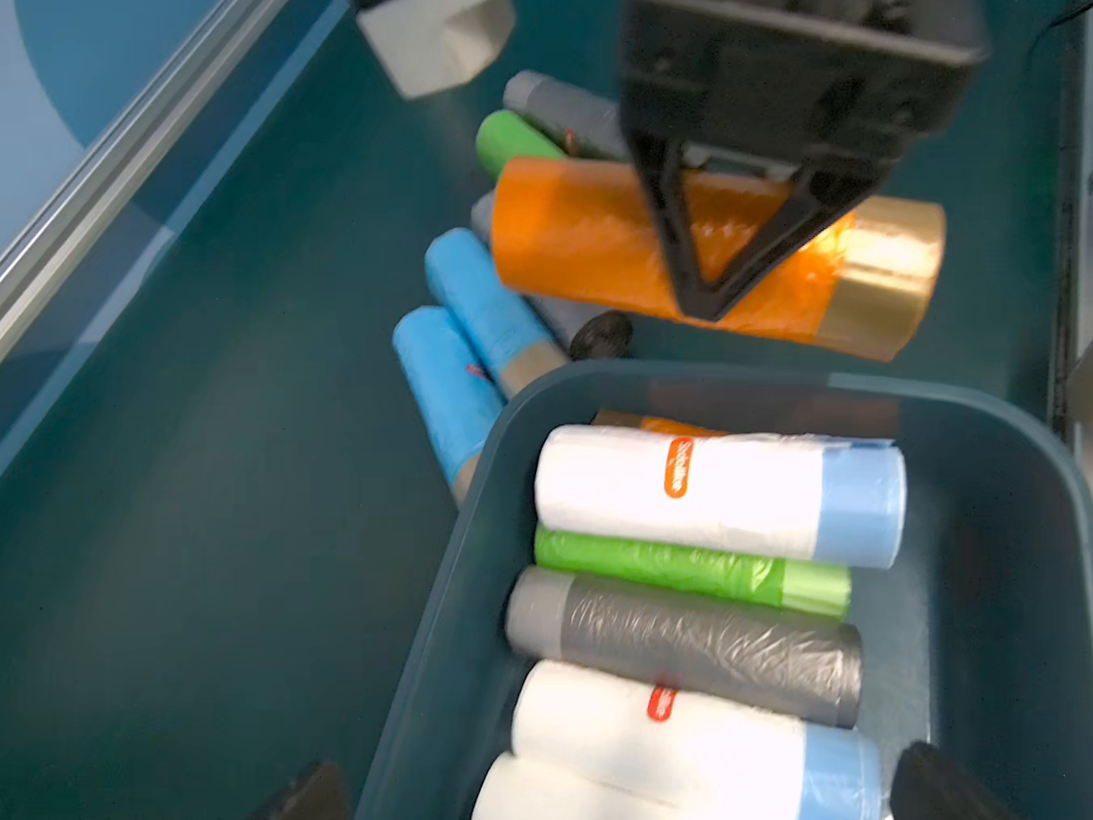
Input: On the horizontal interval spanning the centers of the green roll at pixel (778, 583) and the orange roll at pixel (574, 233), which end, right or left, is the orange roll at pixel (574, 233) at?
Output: Left.
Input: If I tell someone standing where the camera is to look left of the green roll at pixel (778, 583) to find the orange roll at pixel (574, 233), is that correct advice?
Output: Yes.
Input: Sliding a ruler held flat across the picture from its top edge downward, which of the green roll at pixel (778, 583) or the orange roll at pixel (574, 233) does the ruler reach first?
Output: The orange roll.
